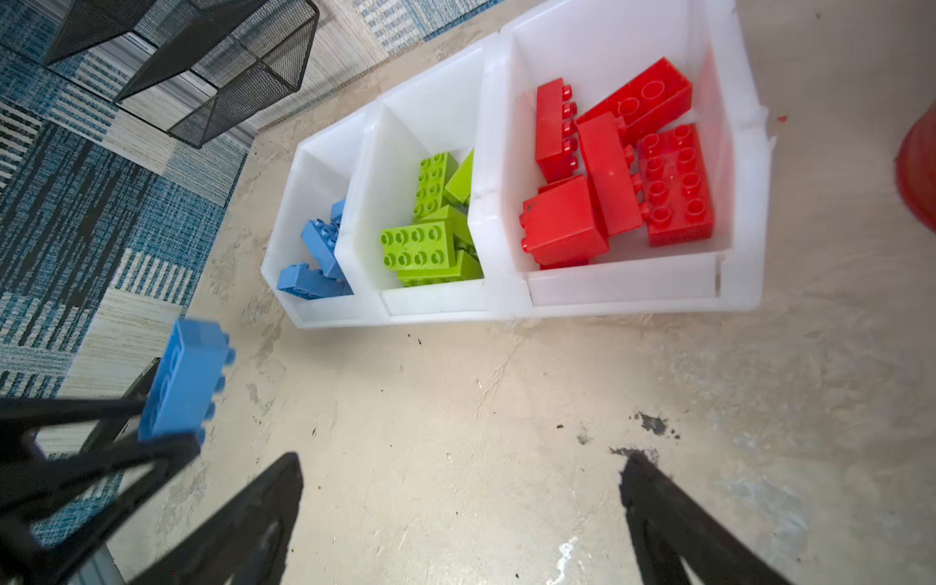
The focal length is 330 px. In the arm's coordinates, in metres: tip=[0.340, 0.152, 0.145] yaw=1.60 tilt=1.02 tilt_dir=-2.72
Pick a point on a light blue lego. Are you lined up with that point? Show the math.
Light blue lego: at (320, 236)
Going straight down, the gripper lands at: (577, 464)
Error right in the image ≈ -0.203 m
Error up in the image ≈ 0.187 m
Image right, in the arm's axes = (cos(yaw), sin(yaw)) = (cos(1.60), sin(1.60)) = (-0.029, 1.000)
Image up, in the arm's axes = (-sin(yaw), cos(yaw)) = (-1.000, -0.029)
Move = error right · image right + error up · image up = -0.203 · (-0.029, 1.000) + 0.187 · (-1.000, -0.029) = (-0.181, -0.208) m
Goal = tip + move = (0.340, 0.152) + (-0.181, -0.208) = (0.159, -0.056) m
Distance to move = √((-0.181)² + (-0.208)²) = 0.276 m
Lined up (within 0.02 m)? 0.276 ≥ 0.02, so no
